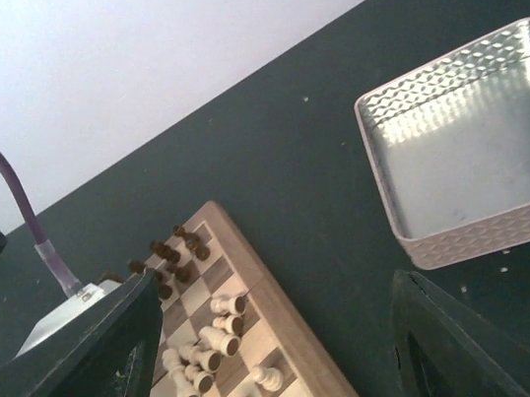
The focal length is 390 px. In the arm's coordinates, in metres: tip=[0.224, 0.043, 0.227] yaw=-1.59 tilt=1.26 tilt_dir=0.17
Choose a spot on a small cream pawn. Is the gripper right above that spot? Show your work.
Small cream pawn: at (269, 377)
Where the gripper would land: below the image
Offset right in the image ≈ -0.112 m
Offset up in the image ≈ 0.035 m
Image right, in the arm's axes = (cos(yaw), sin(yaw)) = (cos(-1.59), sin(-1.59)) = (-0.019, -1.000)
Image up, in the arm's axes = (-sin(yaw), cos(yaw)) = (1.000, -0.019)
Move = offset right × image right + offset up × image up = -0.112 × (-0.019, -1.000) + 0.035 × (1.000, -0.019) = (0.037, 0.111) m
New position = tip + move = (0.224, 0.043) + (0.037, 0.111) = (0.261, 0.154) m
Length of the move = √(0.037² + 0.111²) = 0.117 m
Lined up (within 0.02 m)? 0.117 ≥ 0.02, so no
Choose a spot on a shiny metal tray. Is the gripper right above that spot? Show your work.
Shiny metal tray: at (472, 136)
Where the gripper would land: below the image
Offset right in the image ≈ 0.081 m
Offset up in the image ≈ 0.216 m
Image right, in the arm's axes = (cos(yaw), sin(yaw)) = (cos(-1.59), sin(-1.59)) = (-0.019, -1.000)
Image up, in the arm's axes = (-sin(yaw), cos(yaw)) = (1.000, -0.019)
Move = offset right × image right + offset up × image up = 0.081 × (-0.019, -1.000) + 0.216 × (1.000, -0.019) = (0.214, -0.085) m
New position = tip + move = (0.224, 0.043) + (0.214, -0.085) = (0.438, -0.042) m
Length of the move = √(0.214² + (-0.085)²) = 0.230 m
Lined up (within 0.02 m)? 0.230 ≥ 0.02, so no
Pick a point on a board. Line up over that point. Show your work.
Board: at (278, 340)
Where the gripper would land: below the image
Offset right in the image ≈ -0.112 m
Offset up in the image ≈ 0.066 m
Image right, in the arm's axes = (cos(yaw), sin(yaw)) = (cos(-1.59), sin(-1.59)) = (-0.019, -1.000)
Image up, in the arm's axes = (-sin(yaw), cos(yaw)) = (1.000, -0.019)
Move = offset right × image right + offset up × image up = -0.112 × (-0.019, -1.000) + 0.066 × (1.000, -0.019) = (0.068, 0.111) m
New position = tip + move = (0.224, 0.043) + (0.068, 0.111) = (0.292, 0.154) m
Length of the move = √(0.068² + 0.111²) = 0.130 m
Lined up before the move (within 0.02 m)? 0.130 ≥ 0.02, so no
